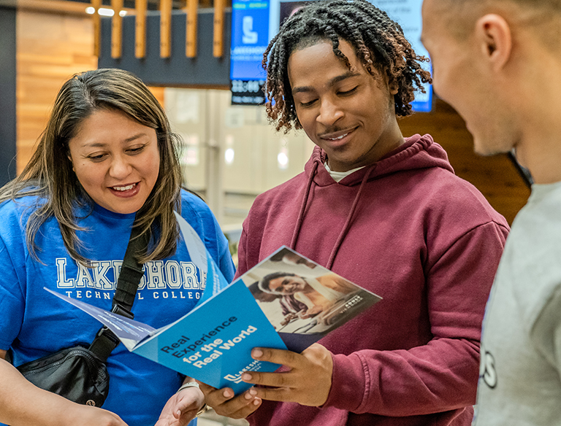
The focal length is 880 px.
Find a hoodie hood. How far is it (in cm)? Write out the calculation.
Position in the image: (382, 168)
Opposite edges: (299, 211), (437, 144)
Span in the image = √((437 - 299)² + (211 - 144)²) = 153 px
Actual span ≈ 20.5 cm
Depth = focal length × actual span / span in the image = 880 × 20.5 / 153 = 117.9 cm
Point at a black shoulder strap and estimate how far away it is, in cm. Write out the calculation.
Position in the image: (123, 293)
Opposite edges: (101, 359), (144, 233)
Span in the image = √((144 - 101)² + (359 - 233)²) = 133 px
Actual span ≈ 20.5 cm
Depth = focal length × actual span / span in the image = 880 × 20.5 / 133 = 135.6 cm
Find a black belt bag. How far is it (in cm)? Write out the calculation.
Position in the image: (90, 361)
Opposite edges: (60, 394), (147, 237)
Span in the image = √((147 - 60)² + (394 - 237)²) = 179 px
Actual span ≈ 26.6 cm
Depth = focal length × actual span / span in the image = 880 × 26.6 / 179 = 130.8 cm
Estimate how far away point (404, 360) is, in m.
1.043
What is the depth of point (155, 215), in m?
1.434
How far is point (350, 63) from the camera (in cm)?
112.5
